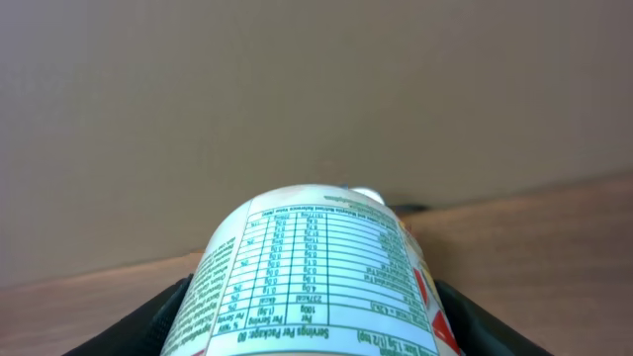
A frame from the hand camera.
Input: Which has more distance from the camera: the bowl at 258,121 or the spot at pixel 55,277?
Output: can't see any bowl
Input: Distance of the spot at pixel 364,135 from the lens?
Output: about 11.9 in
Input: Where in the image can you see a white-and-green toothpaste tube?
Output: white-and-green toothpaste tube not visible
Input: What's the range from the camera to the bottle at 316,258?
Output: about 2.6 in
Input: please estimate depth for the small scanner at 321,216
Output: not in frame
